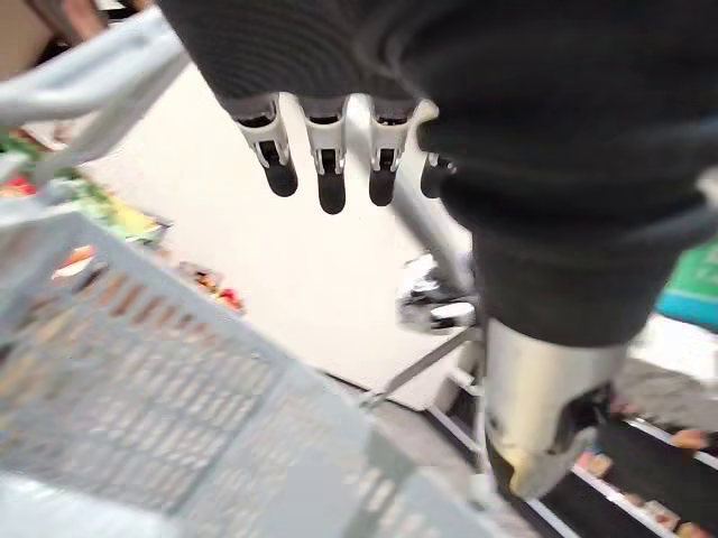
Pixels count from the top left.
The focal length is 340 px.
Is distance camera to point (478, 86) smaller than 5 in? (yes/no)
Yes.

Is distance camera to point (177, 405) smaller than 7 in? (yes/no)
No.

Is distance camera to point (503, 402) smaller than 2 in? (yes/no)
No.

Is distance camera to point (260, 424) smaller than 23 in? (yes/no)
Yes.

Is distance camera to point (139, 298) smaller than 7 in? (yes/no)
No.

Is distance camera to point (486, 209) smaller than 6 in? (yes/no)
Yes.

